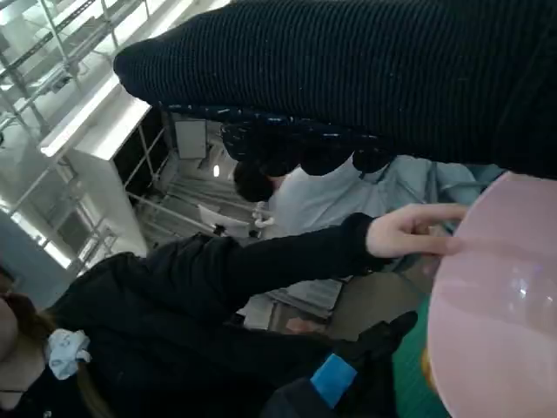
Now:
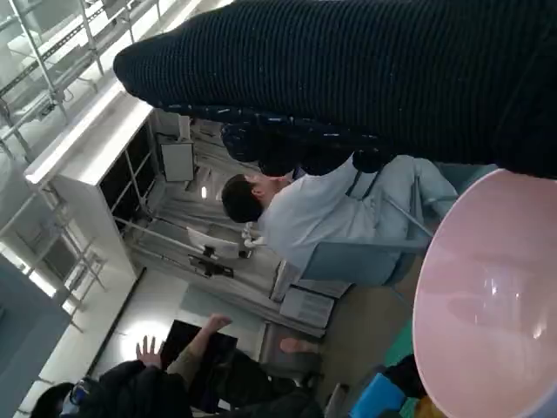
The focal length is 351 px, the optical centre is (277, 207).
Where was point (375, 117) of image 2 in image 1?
on the gripper
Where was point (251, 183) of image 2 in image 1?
hidden
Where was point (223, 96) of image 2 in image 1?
on the gripper
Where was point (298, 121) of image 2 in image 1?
on the gripper
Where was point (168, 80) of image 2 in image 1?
on the gripper
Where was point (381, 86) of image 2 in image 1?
on the gripper
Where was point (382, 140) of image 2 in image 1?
on the gripper
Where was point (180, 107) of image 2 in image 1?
on the gripper
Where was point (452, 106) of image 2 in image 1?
on the gripper
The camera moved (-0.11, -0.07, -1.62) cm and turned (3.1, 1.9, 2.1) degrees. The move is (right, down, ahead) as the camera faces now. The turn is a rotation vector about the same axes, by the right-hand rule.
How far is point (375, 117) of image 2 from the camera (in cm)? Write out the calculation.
Match in image 1: it moves with the camera, so can't triangulate
Depth: about 7.2 cm
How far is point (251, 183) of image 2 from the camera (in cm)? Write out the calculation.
Match in image 1: hidden, so can't triangulate
Depth: about 137.1 cm
